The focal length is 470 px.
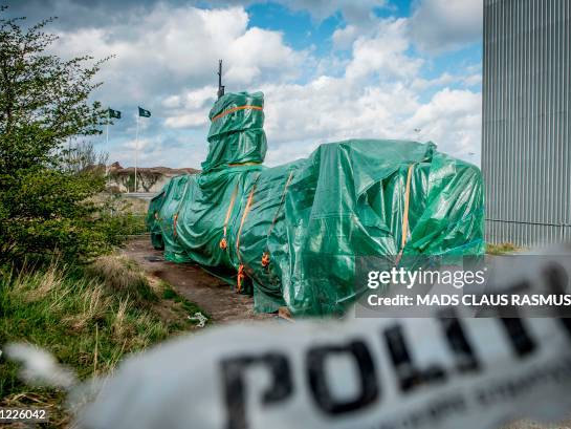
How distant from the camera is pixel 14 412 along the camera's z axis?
9.07 ft

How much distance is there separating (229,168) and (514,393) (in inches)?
360

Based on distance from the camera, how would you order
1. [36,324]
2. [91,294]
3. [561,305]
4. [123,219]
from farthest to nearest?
[123,219]
[91,294]
[36,324]
[561,305]

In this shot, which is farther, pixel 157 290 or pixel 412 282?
pixel 157 290

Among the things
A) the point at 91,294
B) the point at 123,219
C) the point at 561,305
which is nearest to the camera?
the point at 561,305

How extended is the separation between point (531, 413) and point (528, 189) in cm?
1309

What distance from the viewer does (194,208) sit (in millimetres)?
10438

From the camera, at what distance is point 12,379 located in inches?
120

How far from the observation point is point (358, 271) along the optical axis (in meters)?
4.67

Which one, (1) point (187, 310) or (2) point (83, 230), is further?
(1) point (187, 310)

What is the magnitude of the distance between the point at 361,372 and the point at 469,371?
0.84 ft

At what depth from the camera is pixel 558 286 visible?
116cm

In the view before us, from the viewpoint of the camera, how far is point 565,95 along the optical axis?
11627 mm

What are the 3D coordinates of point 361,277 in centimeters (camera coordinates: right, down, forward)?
(76, 62, 463)

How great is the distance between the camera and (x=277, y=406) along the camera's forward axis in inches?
32.6

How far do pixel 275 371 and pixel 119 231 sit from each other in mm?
5918

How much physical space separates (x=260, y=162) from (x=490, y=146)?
7.60 m

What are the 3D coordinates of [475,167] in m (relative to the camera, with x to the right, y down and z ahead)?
(1.98, -0.49, 4.86)

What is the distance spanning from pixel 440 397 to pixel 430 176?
3992mm

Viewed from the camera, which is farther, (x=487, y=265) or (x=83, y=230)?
(x=83, y=230)

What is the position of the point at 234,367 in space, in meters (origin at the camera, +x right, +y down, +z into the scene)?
(-0.09, 0.27, 0.82)

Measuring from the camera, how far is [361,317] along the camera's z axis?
1.12 metres

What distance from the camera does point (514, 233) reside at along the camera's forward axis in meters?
12.8
